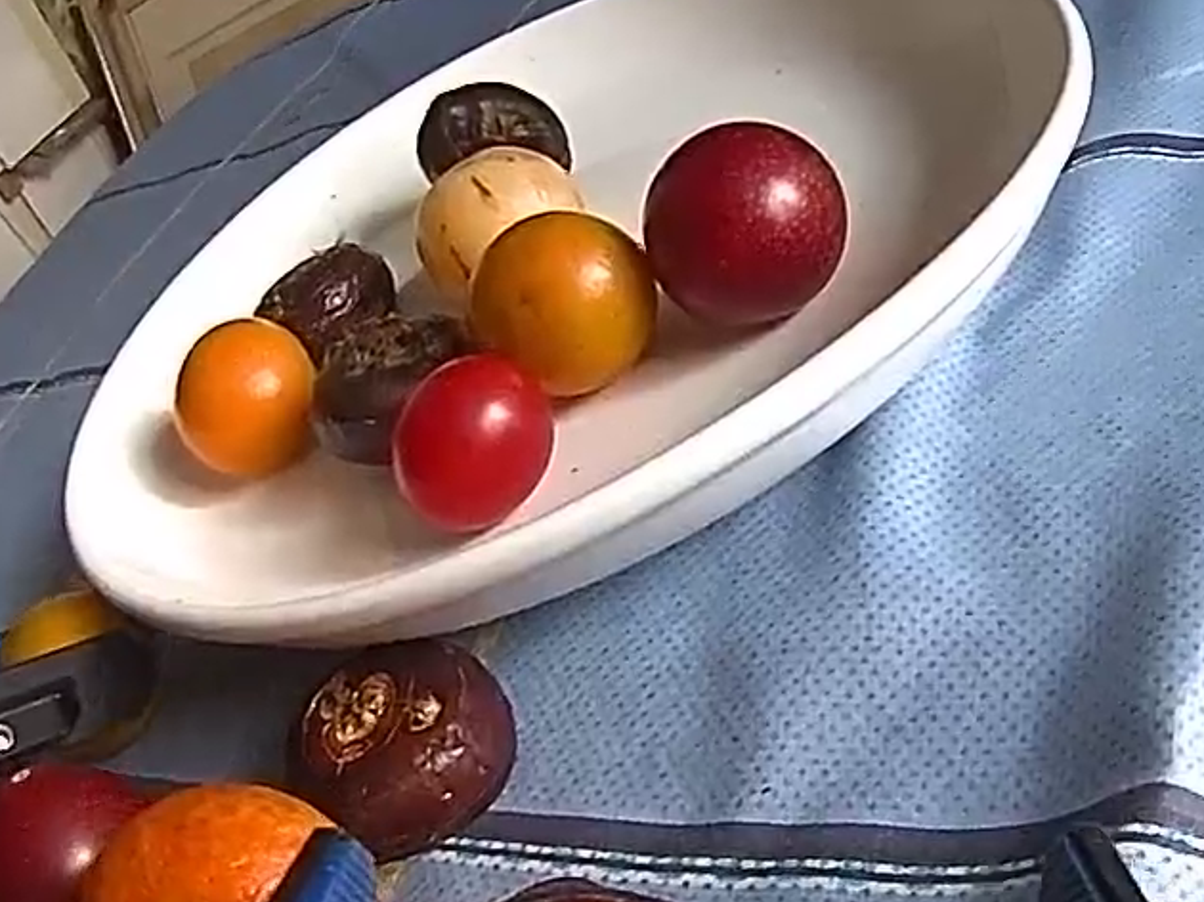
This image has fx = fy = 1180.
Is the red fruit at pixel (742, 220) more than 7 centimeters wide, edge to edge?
No.

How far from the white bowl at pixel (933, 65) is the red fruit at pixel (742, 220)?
10 centimeters.

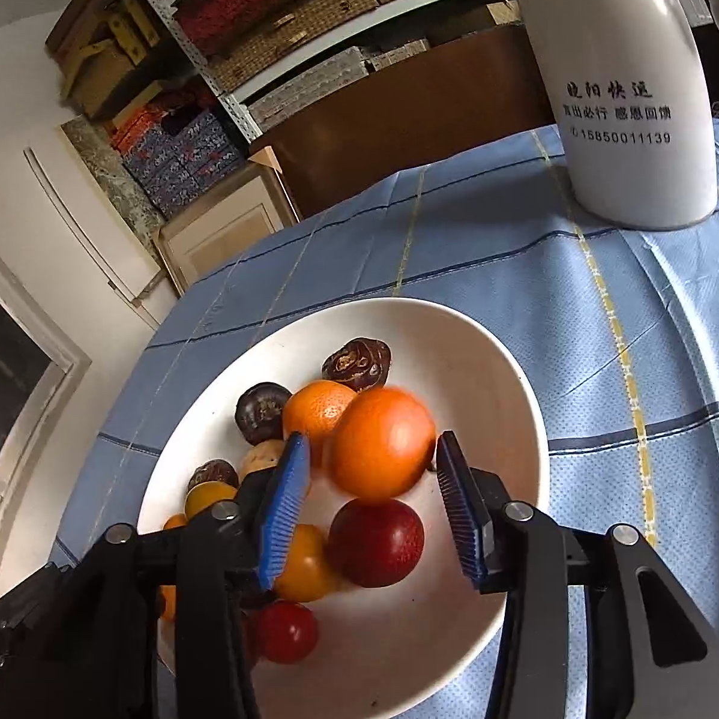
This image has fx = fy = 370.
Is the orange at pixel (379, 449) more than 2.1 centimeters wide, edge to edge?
Yes.

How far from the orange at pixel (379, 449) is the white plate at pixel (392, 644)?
9 centimeters.

